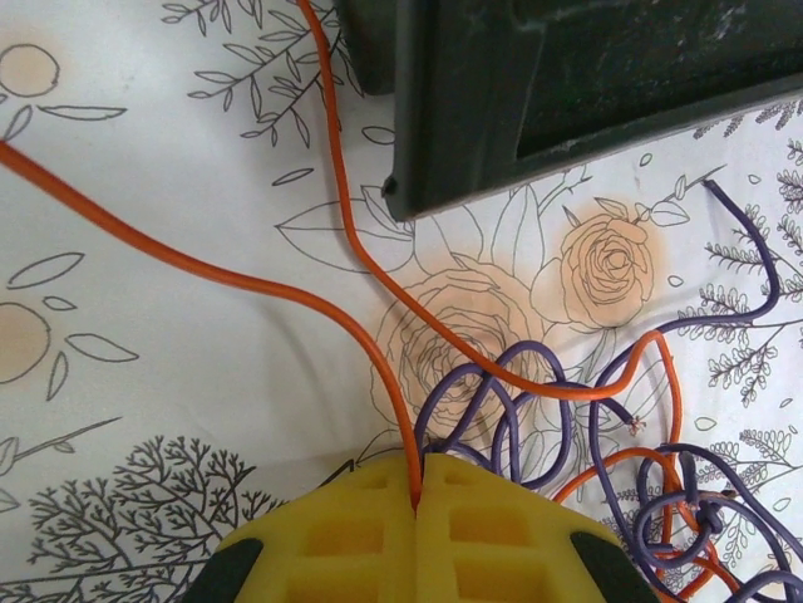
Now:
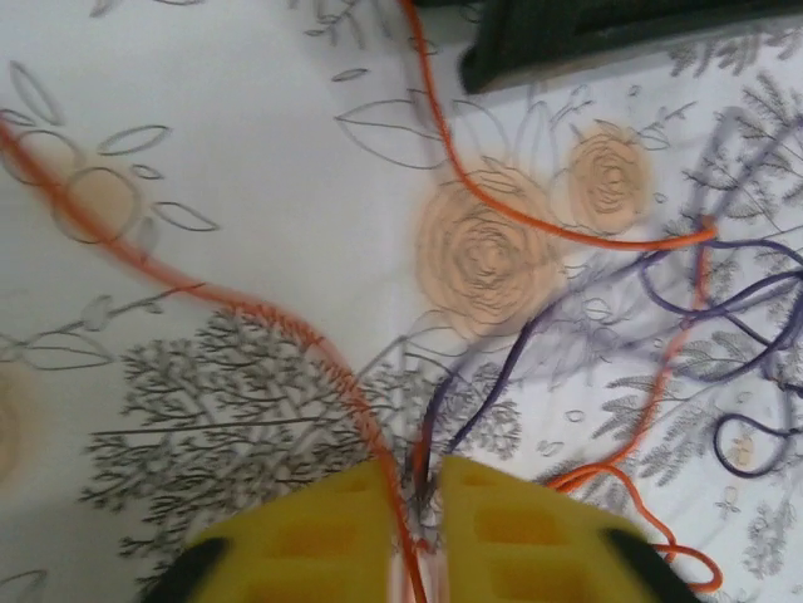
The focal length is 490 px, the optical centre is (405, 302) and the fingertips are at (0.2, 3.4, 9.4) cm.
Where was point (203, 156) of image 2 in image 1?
[123, 281]
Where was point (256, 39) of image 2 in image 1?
[184, 148]
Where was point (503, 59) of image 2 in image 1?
[427, 196]
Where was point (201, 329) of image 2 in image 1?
[119, 466]
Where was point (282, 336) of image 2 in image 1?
[210, 468]
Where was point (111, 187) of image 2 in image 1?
[20, 323]
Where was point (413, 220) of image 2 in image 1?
[367, 331]
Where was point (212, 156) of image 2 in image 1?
[133, 280]
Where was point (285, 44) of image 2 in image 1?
[218, 151]
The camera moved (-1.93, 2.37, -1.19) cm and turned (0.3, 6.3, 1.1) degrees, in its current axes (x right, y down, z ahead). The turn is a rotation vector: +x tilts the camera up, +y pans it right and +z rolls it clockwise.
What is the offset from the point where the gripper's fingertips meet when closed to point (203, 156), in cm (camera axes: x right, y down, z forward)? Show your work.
In image 1: (123, 281)
Lens distortion: small
With the camera's turn undone = (123, 281) rotated by (-0.3, -6.3, -1.1) degrees = (46, 288)
Parallax in x = 46 - 203 = -157 px
Pixels from centre = 46 - 405 = -359 px
Depth = (focal length * move right - pixels from centre * move ahead) / parallax = (490 * (-1.93) - (-359) * (-1.19)) / (-157) = (-945.7 - 427.21) / (-157) = -1372.91 / (-157) = 8.7 cm
Right of the camera = (x - centre x) * depth / focal length = (203 - 405) * 8.7 / 490 = -3.6 cm
Down from the camera = (y - centre y) * depth / focal length = (156 - 302) * 8.7 / 490 = -2.6 cm
Offset = (right, down, depth) - fingertips = (-3.6, -2.6, 8.7) - (0.2, 3.4, 9.4) = (-3.8, -6.0, -0.7) cm
Is that point where the fingertips would close? no
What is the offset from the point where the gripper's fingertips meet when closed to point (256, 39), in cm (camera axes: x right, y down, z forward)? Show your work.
In image 1: (184, 148)
Lens distortion: small
With the camera's turn undone = (184, 148) rotated by (-0.3, -6.3, -1.1) degrees = (113, 147)
Parallax in x = 113 - 256 = -143 px
Pixels from centre = 113 - 405 = -292 px
Depth = (focal length * move right - pixels from centre * move ahead) / parallax = (490 * (-1.93) - (-292) * (-1.19)) / (-143) = (-945.7 - 347.48) / (-143) = -1293.18 / (-143) = 9.0 cm
Right of the camera = (x - centre x) * depth / focal length = (256 - 405) * 9.0 / 490 = -2.7 cm
Down from the camera = (y - centre y) * depth / focal length = (39 - 302) * 9.0 / 490 = -4.8 cm
Offset = (right, down, depth) - fingertips = (-2.7, -4.8, 9.0) - (0.2, 3.4, 9.4) = (-2.9, -8.2, -0.4) cm
Is that point where the fingertips would close? no
